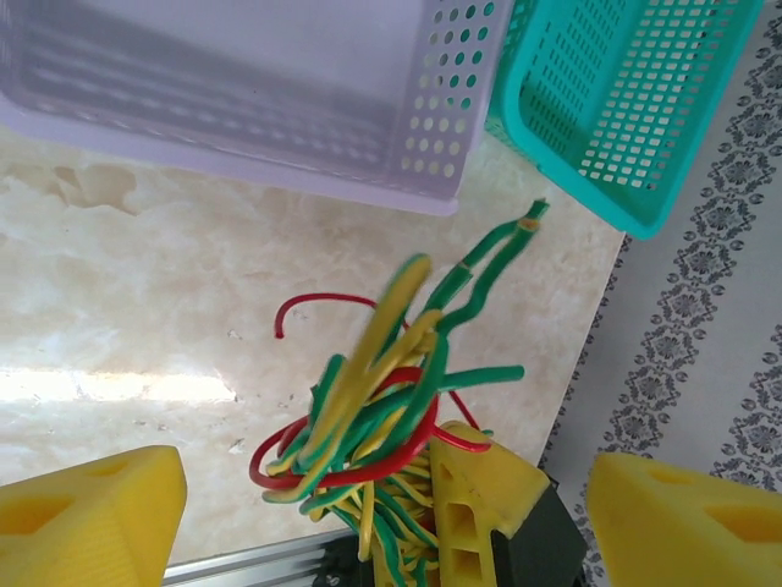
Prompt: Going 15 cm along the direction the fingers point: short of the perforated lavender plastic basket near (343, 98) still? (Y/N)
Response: Y

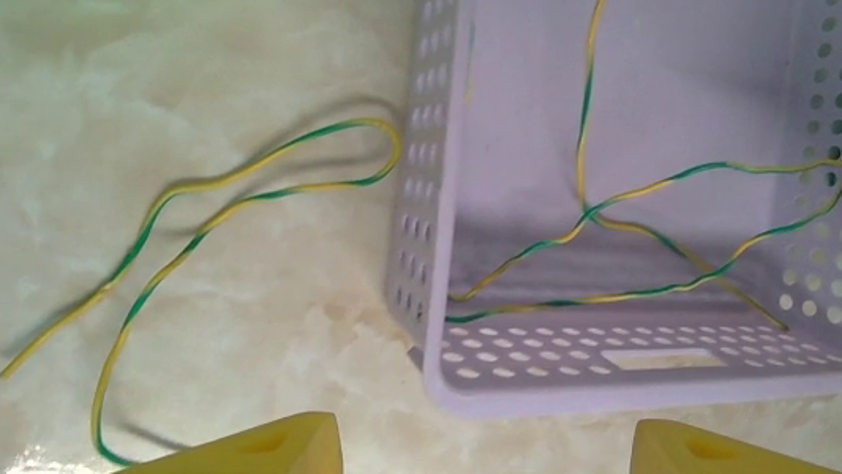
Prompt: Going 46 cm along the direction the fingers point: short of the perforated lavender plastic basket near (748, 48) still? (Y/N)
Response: N

